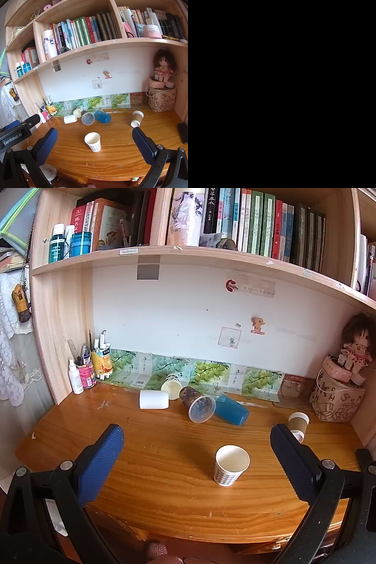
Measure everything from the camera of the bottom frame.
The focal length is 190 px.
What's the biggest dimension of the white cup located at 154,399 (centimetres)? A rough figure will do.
9
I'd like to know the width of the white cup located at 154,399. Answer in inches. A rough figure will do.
2
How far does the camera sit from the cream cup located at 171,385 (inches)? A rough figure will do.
24
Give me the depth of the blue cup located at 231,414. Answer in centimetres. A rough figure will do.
54
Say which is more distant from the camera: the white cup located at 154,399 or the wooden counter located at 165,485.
white cup
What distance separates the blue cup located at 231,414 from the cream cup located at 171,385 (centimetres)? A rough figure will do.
22
